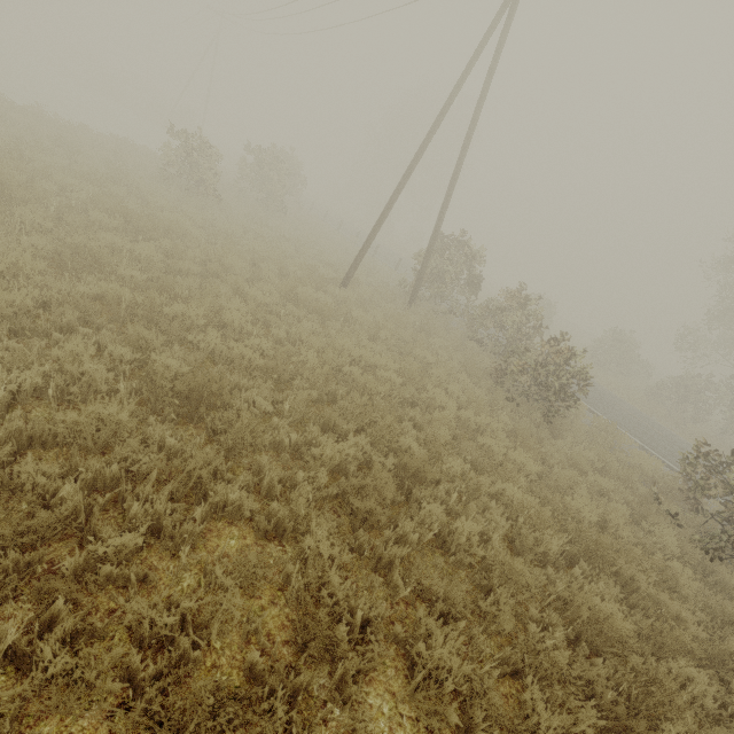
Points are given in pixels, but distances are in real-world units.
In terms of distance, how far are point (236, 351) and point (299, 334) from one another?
2.52m

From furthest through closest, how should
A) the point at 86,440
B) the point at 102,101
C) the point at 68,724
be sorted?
the point at 102,101
the point at 86,440
the point at 68,724

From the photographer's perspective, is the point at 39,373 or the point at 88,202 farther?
the point at 88,202

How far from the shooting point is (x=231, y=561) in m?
3.57

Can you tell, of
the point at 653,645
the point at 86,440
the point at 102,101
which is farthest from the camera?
the point at 102,101

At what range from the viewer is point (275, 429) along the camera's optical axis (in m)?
5.28

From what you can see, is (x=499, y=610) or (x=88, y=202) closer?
(x=499, y=610)

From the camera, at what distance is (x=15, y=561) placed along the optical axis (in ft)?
8.77

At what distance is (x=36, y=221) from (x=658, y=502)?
13.7 m

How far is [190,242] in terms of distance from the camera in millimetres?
10148

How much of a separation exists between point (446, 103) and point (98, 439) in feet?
43.0

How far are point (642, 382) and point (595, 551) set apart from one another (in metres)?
29.5

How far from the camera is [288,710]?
277cm

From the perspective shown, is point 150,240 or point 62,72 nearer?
point 150,240

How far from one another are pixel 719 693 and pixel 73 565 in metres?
7.30

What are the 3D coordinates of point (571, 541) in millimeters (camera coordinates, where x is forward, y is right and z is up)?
(6176, 3445, -2943)

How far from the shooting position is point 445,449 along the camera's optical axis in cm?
628

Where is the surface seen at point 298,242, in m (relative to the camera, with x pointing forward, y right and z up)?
(15.88, -2.95, 5.38)

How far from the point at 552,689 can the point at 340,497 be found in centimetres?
292

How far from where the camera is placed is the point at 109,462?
3.67 meters

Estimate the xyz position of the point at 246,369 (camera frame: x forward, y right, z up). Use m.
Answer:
(6.51, -2.15, -0.05)

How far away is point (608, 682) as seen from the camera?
13.0 ft
